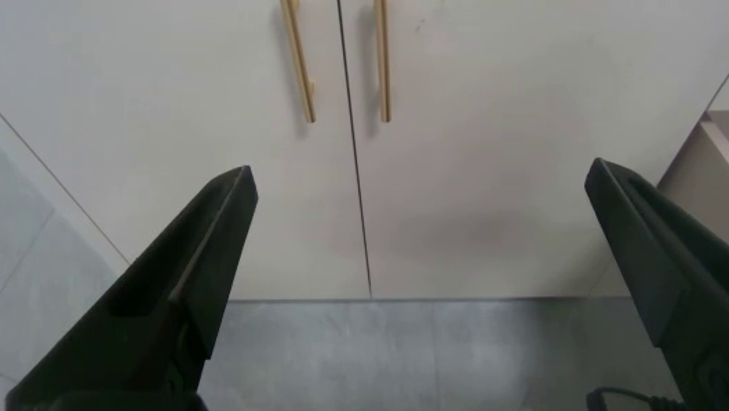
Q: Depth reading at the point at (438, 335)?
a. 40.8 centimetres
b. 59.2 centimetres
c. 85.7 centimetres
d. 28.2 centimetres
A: c.
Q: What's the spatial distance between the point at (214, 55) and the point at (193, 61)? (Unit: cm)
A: 2.2 centimetres
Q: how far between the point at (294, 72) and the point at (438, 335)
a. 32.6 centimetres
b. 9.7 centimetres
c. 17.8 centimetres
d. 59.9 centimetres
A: d.
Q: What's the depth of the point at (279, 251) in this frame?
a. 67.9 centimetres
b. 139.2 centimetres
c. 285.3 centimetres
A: a.
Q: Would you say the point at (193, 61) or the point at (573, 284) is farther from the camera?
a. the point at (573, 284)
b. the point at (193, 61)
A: a.
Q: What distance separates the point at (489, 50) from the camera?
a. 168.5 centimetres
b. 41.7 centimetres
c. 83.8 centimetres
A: b.
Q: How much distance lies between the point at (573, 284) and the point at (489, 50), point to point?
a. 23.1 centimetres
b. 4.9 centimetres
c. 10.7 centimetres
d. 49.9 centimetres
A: d.
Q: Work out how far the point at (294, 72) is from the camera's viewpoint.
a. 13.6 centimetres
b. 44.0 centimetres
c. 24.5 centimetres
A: b.
